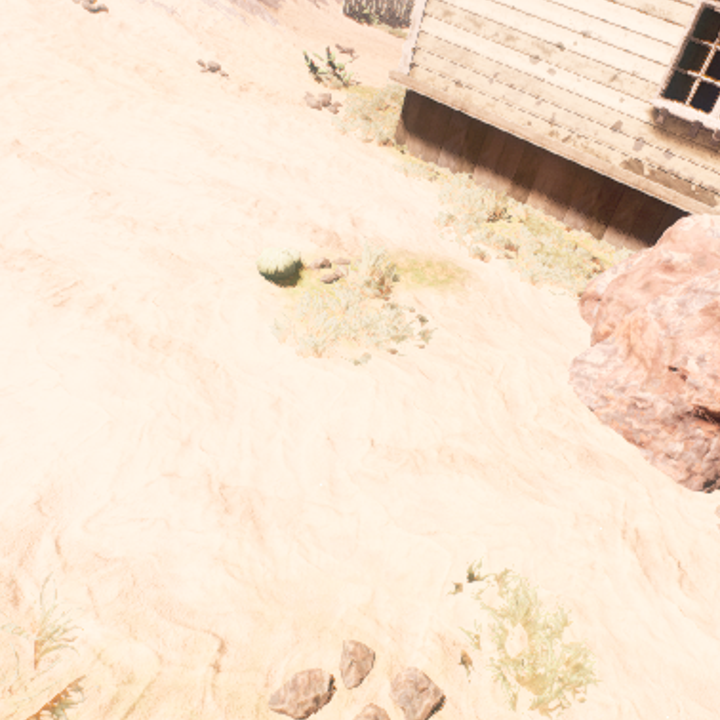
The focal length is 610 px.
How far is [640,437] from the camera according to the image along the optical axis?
14.1 feet

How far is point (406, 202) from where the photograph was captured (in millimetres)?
7122

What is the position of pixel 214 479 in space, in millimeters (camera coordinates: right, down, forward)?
(-726, 600, 3435)

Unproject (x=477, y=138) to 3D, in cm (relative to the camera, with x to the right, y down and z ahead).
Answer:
(161, -303, 790)

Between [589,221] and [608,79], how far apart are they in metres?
1.78

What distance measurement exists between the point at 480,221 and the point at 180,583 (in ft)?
17.2

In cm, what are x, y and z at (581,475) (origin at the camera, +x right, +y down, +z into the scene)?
(149, 76, 397)

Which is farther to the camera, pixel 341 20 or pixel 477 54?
pixel 341 20

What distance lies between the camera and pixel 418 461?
150 inches

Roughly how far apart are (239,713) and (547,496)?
82.3 inches

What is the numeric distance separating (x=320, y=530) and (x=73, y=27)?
840 centimetres

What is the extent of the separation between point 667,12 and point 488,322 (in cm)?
416

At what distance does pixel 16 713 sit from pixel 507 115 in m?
7.28

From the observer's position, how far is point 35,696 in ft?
7.89

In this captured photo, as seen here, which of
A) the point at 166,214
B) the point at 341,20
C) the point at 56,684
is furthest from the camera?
the point at 341,20

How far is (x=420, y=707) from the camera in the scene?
2.65 m

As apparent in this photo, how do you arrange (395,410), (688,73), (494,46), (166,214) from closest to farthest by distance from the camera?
1. (395,410)
2. (166,214)
3. (688,73)
4. (494,46)

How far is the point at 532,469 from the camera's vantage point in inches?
156

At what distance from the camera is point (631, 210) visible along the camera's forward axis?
23.3 ft

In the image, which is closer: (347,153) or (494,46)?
(494,46)

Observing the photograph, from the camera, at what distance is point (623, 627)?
10.4ft

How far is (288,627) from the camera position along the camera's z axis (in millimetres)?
2877

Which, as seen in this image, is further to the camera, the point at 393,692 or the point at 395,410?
the point at 395,410
